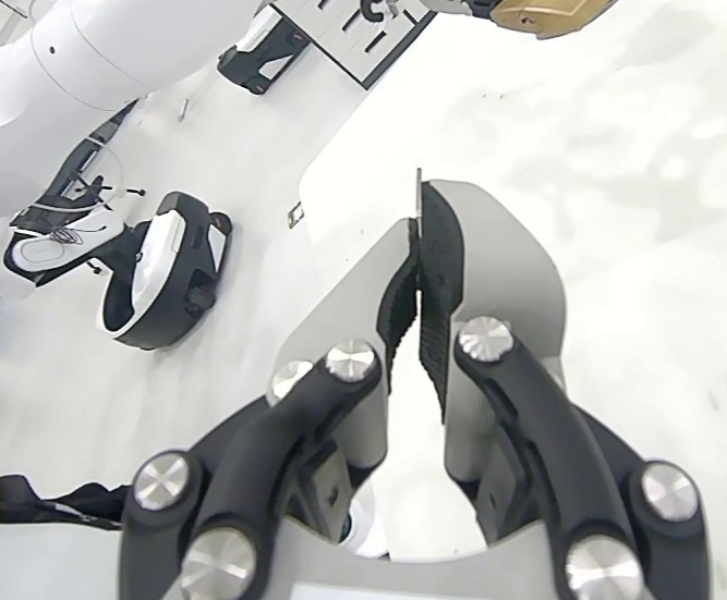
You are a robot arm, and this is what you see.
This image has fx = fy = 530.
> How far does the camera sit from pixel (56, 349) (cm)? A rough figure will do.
395
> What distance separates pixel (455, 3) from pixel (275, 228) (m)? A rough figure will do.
2.20
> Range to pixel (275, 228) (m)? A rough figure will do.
2.39
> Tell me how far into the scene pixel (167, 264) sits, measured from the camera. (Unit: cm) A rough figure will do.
248
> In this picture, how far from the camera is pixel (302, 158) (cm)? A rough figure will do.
251
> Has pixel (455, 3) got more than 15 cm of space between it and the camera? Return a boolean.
True
